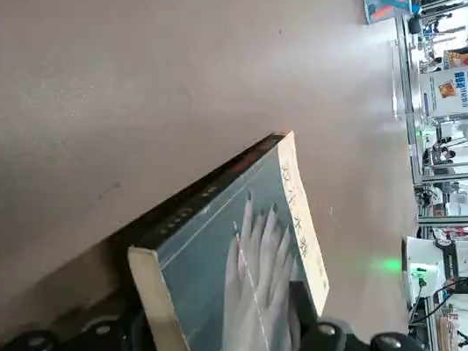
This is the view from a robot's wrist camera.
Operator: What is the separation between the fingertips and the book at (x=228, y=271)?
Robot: I estimate 0.6 inches.
